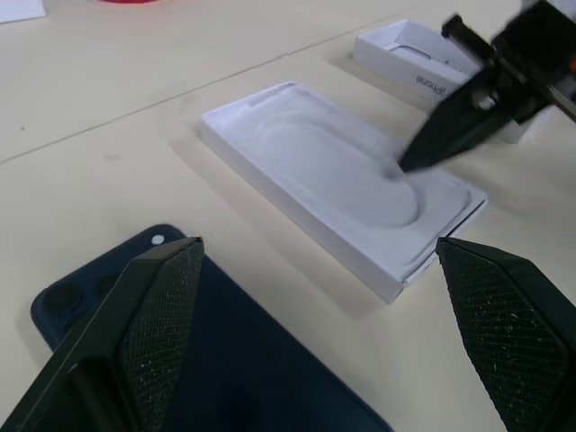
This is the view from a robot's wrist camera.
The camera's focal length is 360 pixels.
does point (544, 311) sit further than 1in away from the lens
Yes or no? yes
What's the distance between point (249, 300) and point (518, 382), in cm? roughly 11.9cm
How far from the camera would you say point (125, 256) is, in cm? roughly 17.6cm
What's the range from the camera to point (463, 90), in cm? roughly 20.4cm
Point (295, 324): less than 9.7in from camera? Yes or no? yes
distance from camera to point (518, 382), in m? roughly 0.067m
